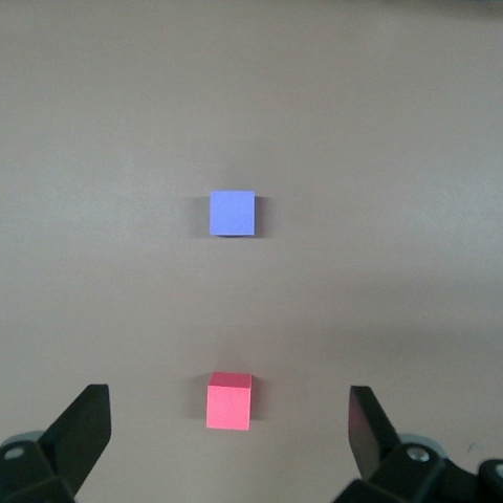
<question>What distance lies between the pinkish-red cube at [228, 390] and the tips of the gripper?</question>
<answer>42.5 cm</answer>
<question>The purple-blue cube at [232, 206] within 80 cm of the fingers' ends? (Y/N)</question>
<answer>Y</answer>
